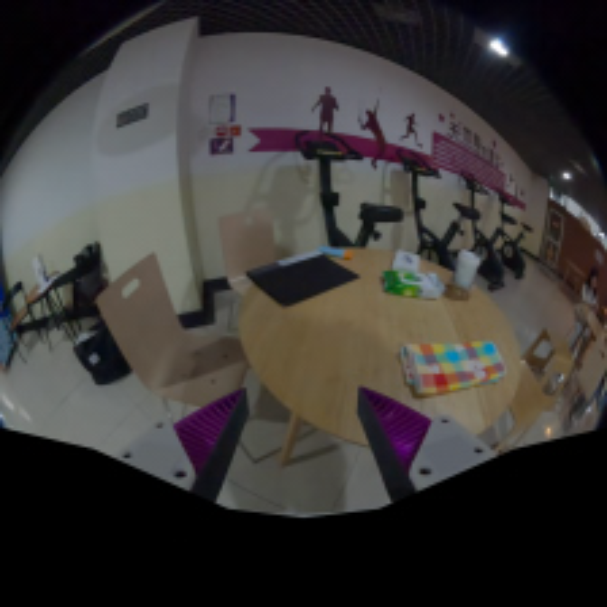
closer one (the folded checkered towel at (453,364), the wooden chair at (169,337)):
The folded checkered towel.
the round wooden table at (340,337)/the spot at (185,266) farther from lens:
The spot at (185,266).
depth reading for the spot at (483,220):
3.12 metres.
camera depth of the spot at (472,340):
0.53 metres.
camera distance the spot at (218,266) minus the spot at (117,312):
1.57 metres.
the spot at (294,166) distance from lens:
1.91 metres.
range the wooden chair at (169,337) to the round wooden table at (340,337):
0.80 metres.
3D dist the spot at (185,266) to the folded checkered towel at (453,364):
1.69 metres.
